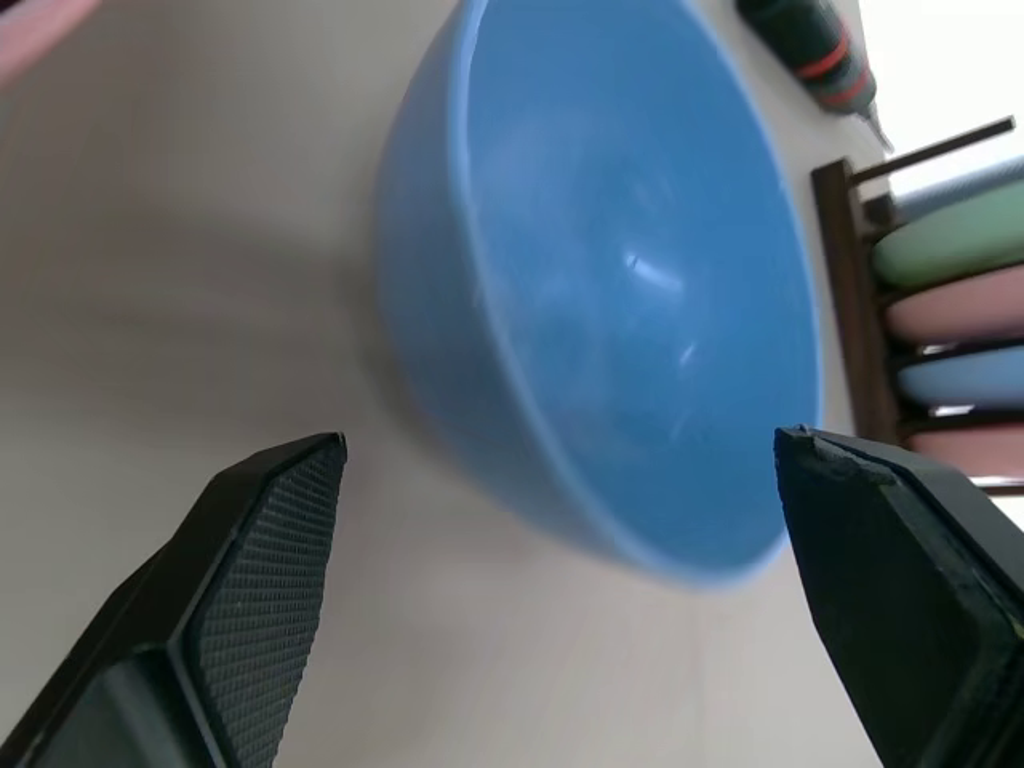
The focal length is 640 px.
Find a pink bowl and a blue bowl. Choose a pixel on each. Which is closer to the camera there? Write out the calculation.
Pink bowl: at (976, 308), depth ≈ 35.0 cm
Blue bowl: at (599, 304), depth ≈ 19.5 cm
Comparison: 19.5 < 35.0
Closer: blue bowl
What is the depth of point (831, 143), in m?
0.454
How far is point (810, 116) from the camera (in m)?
0.430
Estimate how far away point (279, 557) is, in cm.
7.4
